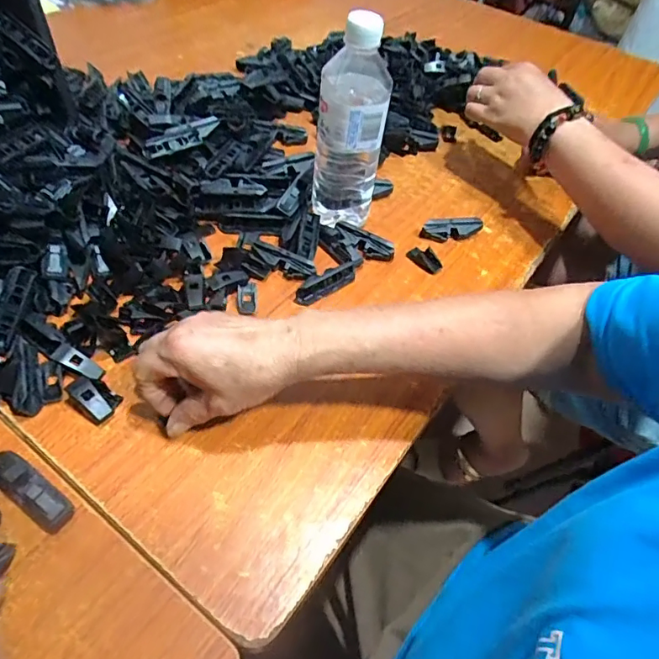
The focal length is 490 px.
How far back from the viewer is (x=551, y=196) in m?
0.648

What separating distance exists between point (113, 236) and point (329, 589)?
0.422 m

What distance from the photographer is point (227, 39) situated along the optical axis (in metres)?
0.873

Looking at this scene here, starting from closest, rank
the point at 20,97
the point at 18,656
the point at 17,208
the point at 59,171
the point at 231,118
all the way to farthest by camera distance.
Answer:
1. the point at 18,656
2. the point at 17,208
3. the point at 59,171
4. the point at 20,97
5. the point at 231,118

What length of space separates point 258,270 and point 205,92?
293 mm

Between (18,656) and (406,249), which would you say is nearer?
(18,656)

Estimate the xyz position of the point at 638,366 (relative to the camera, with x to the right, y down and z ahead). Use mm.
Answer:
(184, 22, 293)

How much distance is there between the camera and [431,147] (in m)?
0.696

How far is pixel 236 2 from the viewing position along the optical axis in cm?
100.1

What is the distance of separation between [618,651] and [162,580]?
0.263 metres

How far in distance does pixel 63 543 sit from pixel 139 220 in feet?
1.010

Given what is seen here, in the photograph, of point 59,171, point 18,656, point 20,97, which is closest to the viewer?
point 18,656

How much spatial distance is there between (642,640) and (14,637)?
0.342m

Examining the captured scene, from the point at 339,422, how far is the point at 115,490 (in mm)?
177

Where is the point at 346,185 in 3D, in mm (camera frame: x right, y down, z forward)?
(19, -160, 545)

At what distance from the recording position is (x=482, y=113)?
23.75 inches

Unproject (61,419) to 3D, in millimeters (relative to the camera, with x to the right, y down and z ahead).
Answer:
(-213, 72, 392)

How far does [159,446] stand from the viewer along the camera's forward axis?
38.5cm

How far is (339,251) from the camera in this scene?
53.9 centimetres

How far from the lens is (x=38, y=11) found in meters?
0.510

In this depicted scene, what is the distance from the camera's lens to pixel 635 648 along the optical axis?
19.1 centimetres

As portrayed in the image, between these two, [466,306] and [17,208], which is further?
[17,208]
